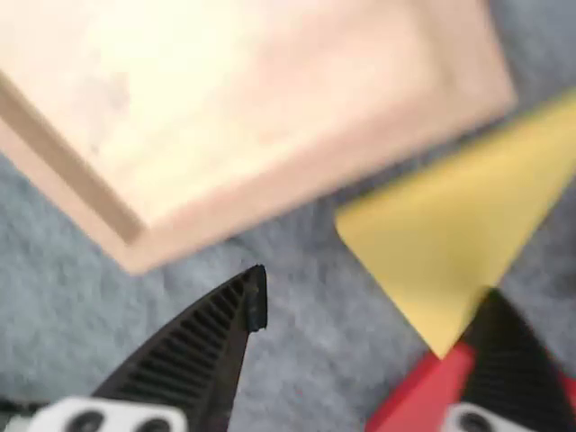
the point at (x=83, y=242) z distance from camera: 0.147 m.
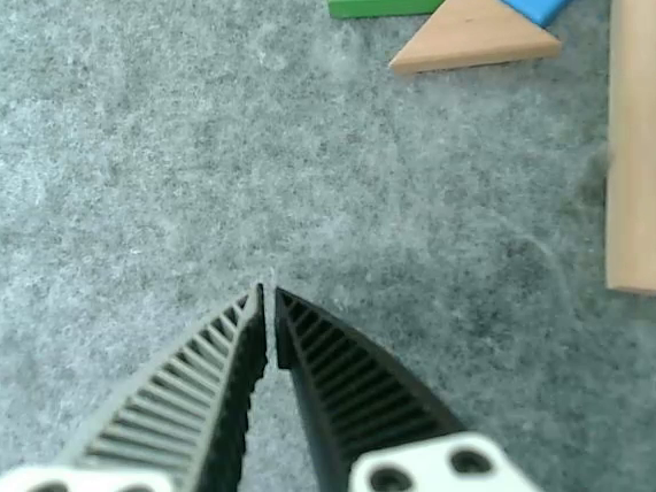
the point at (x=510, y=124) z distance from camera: 0.094 m.
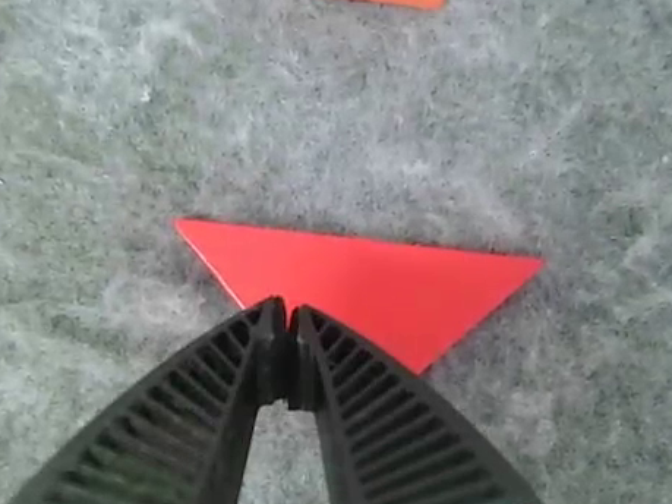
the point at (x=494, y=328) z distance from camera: 0.177 m.
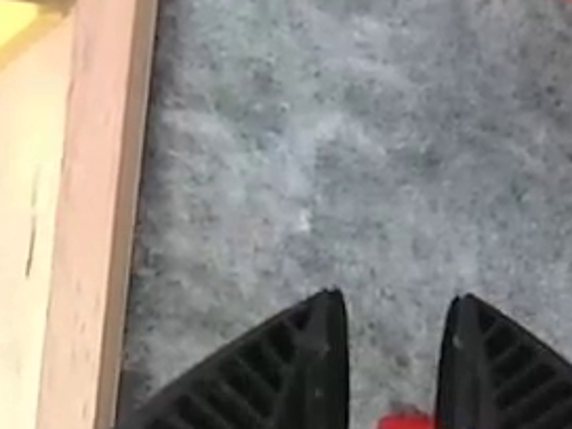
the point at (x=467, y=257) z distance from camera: 0.155 m.
